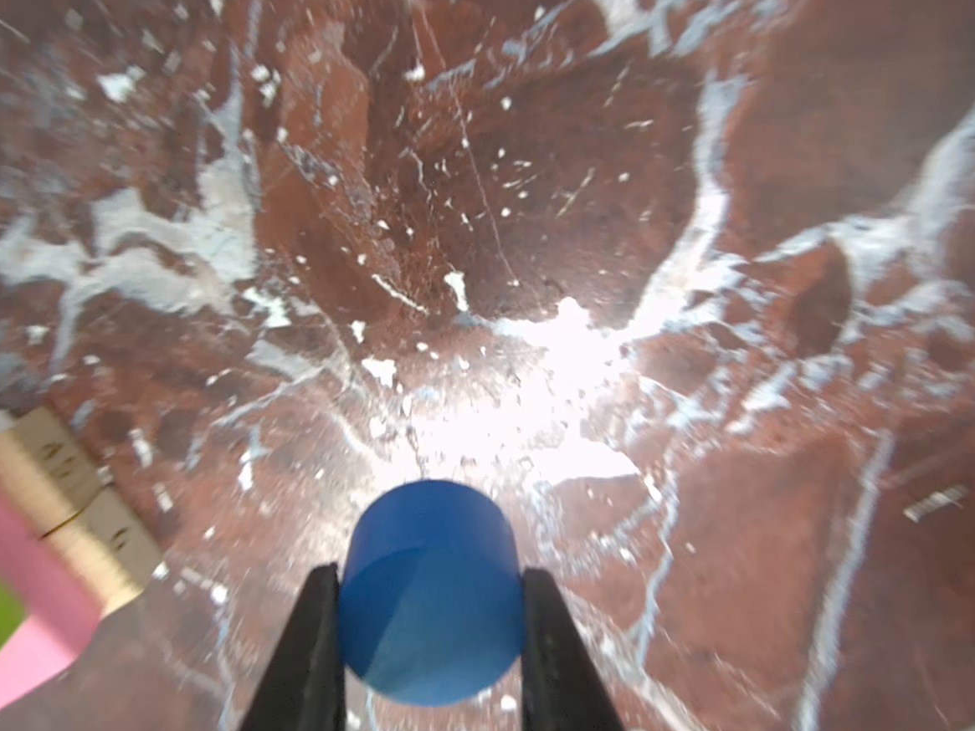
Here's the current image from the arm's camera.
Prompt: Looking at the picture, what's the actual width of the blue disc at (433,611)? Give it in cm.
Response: 2.7 centimetres

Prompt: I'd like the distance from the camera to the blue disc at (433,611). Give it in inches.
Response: 3.3 inches

